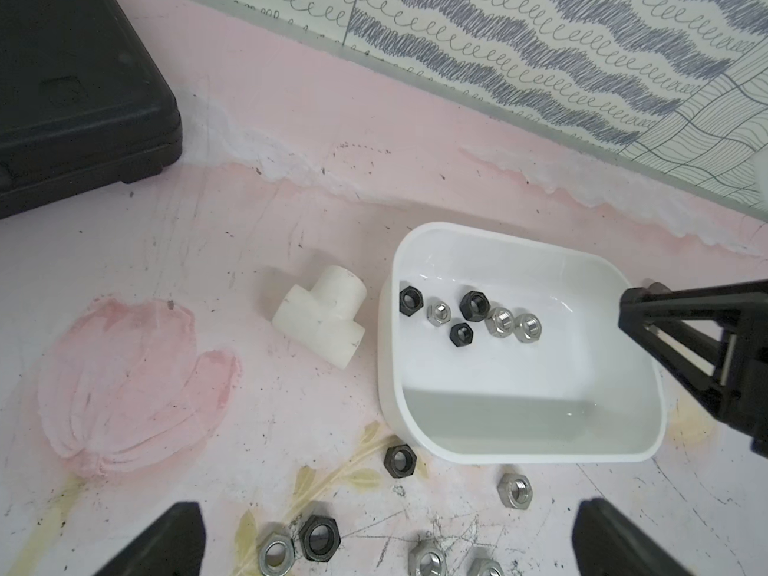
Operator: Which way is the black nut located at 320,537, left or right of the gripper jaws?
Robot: left
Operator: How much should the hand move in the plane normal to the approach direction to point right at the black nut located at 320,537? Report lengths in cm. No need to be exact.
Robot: left: 5 cm and down: 16 cm
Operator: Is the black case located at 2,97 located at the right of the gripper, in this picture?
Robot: no
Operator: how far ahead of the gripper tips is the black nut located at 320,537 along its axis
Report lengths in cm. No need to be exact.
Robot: 10 cm
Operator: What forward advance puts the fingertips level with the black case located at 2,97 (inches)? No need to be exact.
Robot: 8 in
